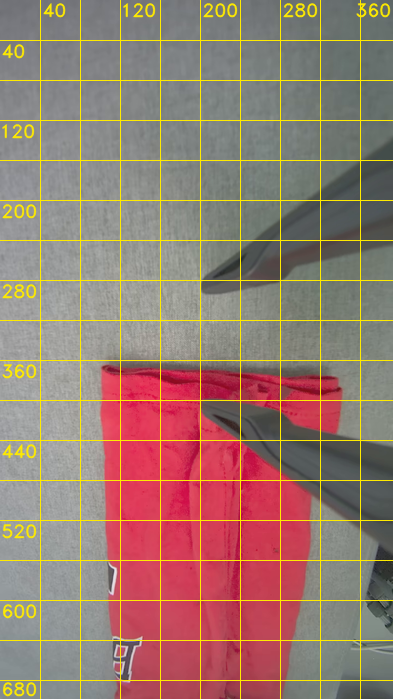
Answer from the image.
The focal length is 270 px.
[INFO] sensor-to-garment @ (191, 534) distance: 6.8 inches
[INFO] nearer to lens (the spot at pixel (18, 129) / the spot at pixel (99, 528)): the spot at pixel (18, 129)
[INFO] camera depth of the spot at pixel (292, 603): 7.2 inches
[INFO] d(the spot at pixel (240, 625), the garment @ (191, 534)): 3.8 inches
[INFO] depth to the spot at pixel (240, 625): 7.5 inches
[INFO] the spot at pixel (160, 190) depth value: 5.2 inches
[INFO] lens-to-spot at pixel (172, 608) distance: 7.6 inches
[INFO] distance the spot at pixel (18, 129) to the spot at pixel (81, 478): 8.3 inches
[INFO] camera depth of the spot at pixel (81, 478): 7.1 inches
